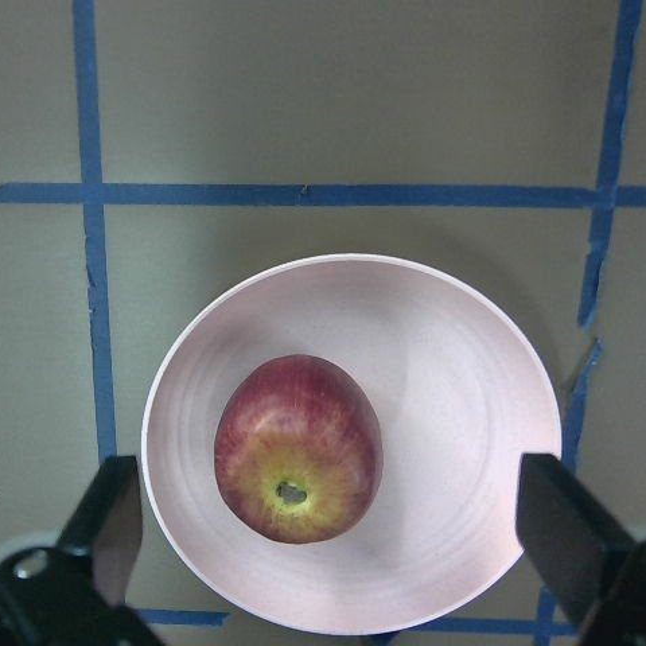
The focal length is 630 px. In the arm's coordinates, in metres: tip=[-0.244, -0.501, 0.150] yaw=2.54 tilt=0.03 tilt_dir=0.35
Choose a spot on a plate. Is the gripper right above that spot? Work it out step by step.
Plate: at (454, 380)
Spot straight below the gripper: (317, 330)
Offset right in the picture ≈ 0.066 m
Offset up in the picture ≈ -0.026 m
Picture right, in the arm's axes = (cos(yaw), sin(yaw)) = (cos(2.54), sin(2.54)) = (-0.824, 0.566)
Picture up, in the arm's axes = (-sin(yaw), cos(yaw)) = (-0.566, -0.824)
Move = offset right × picture right + offset up × picture up = 0.066 × (-0.824, 0.566) + (-0.026) × (-0.566, -0.824) = (-0.040, 0.059) m
Goal = tip + move = (-0.244, -0.501) + (-0.040, 0.059) = (-0.284, -0.442) m
Distance to move = √((-0.040)² + 0.059²) = 0.071 m
Lined up (within 0.02 m)? 0.071 ≥ 0.02, so no
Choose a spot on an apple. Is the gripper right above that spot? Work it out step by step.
Apple: at (299, 458)
Spot straight below the gripper: (317, 330)
Offset right in the picture ≈ -0.009 m
Offset up in the picture ≈ -0.035 m
Picture right, in the arm's axes = (cos(yaw), sin(yaw)) = (cos(2.54), sin(2.54)) = (-0.824, 0.566)
Picture up, in the arm's axes = (-sin(yaw), cos(yaw)) = (-0.566, -0.824)
Move = offset right × picture right + offset up × picture up = -0.009 × (-0.824, 0.566) + (-0.035) × (-0.566, -0.824) = (0.027, 0.024) m
Goal = tip + move = (-0.244, -0.501) + (0.027, 0.024) = (-0.217, -0.477) m
Distance to move = √(0.027² + 0.024²) = 0.036 m
Lined up (within 0.02 m)? 0.036 ≥ 0.02, so no
